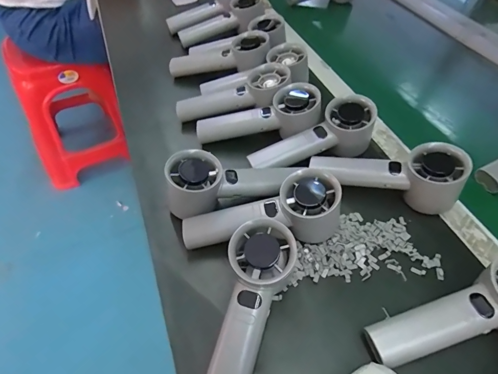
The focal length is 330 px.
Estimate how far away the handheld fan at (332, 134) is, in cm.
40.5
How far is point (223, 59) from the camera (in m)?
0.497
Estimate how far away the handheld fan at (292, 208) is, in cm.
33.0
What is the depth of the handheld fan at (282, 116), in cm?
42.5
